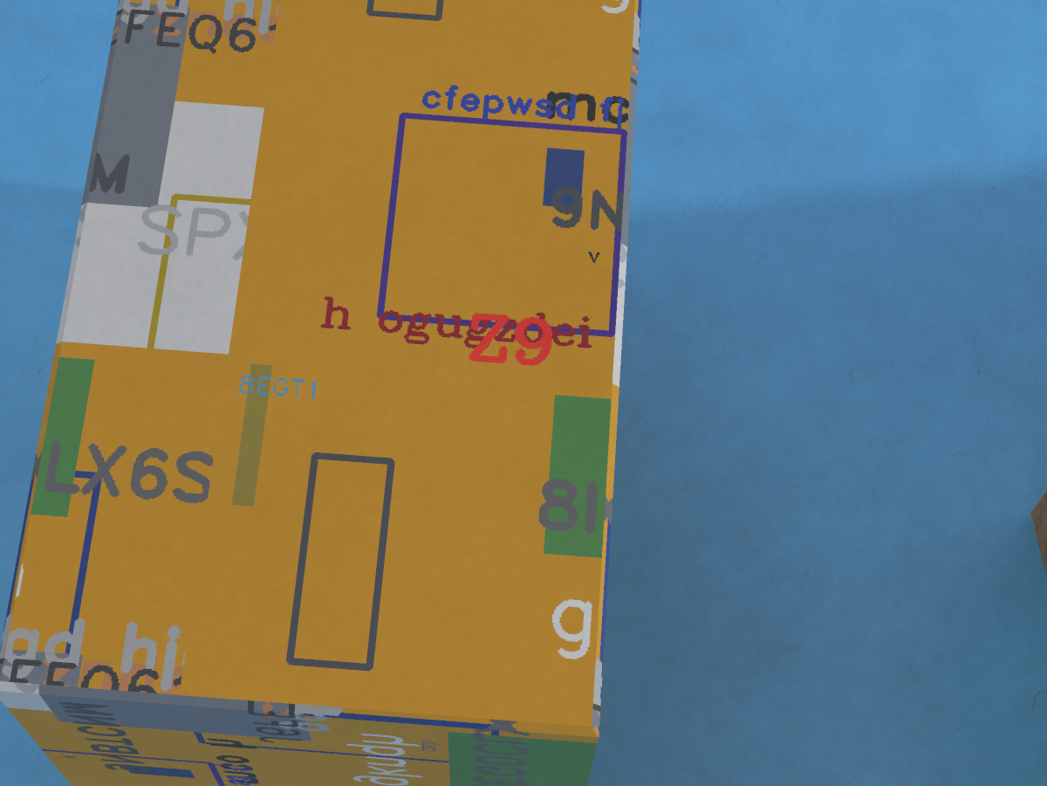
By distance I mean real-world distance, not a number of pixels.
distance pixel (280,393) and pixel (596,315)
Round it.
3 cm

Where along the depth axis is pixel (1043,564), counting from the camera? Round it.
43 cm

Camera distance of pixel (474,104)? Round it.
23 cm

